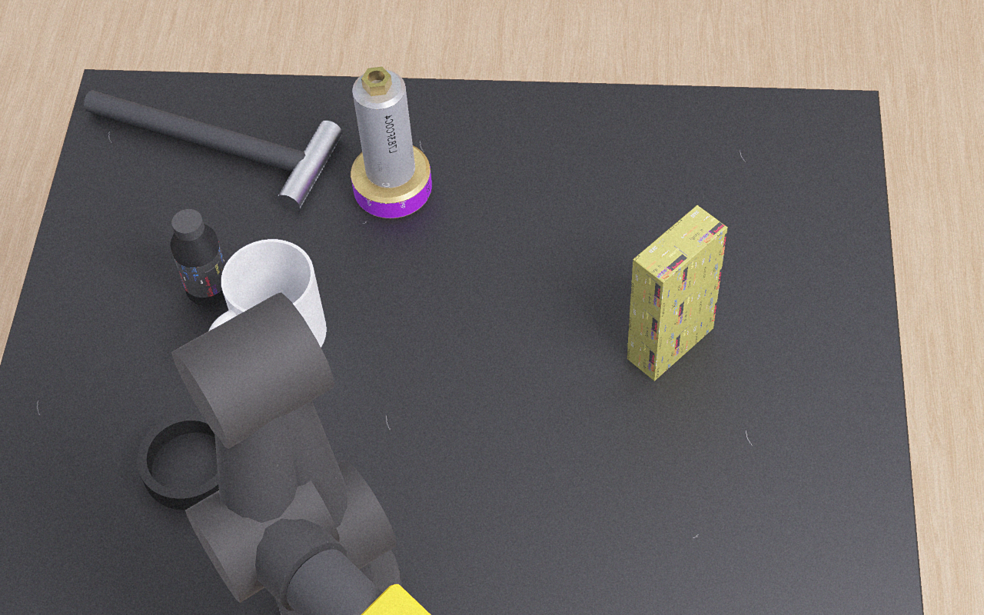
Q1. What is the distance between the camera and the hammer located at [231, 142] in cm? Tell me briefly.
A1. Roughly 175 centimeters.

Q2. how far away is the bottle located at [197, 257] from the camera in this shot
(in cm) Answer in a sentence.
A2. It's about 159 centimeters away.

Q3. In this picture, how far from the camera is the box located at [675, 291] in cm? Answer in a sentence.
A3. It's about 148 centimeters away.

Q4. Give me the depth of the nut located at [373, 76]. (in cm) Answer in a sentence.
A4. The depth is 159 centimeters.

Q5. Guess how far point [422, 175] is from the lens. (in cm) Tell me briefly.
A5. 169 centimeters.

